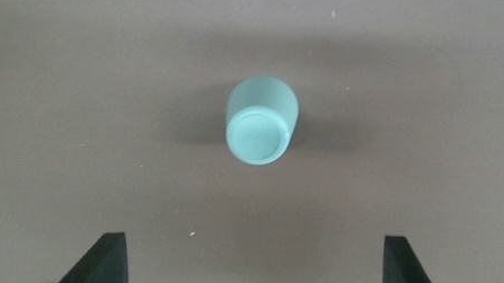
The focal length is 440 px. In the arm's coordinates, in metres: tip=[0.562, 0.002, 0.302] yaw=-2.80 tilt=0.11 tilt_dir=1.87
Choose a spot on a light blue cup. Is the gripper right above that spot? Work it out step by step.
Light blue cup: at (262, 108)
Where the gripper would land: (276, 83)
Gap right in the picture ~ -0.012 m
Gap up in the picture ~ -0.009 m
Picture right, in the arm's axes = (cos(yaw), sin(yaw)) = (cos(-2.80), sin(-2.80)) = (-0.942, -0.335)
Picture up, in the arm's axes = (-sin(yaw), cos(yaw)) = (0.335, -0.942)
Move = gap right * picture right + gap up * picture up = -0.012 * (-0.942, -0.335) + (-0.009) * (0.335, -0.942) = (0.008, 0.012) m
New position = tip + move = (0.562, 0.002) + (0.008, 0.012) = (0.570, 0.014) m
Distance to move = sqrt(0.008**2 + 0.012**2) = 0.014 m
Lined up (within 0.02 m)? 0.014 < 0.02, so yes
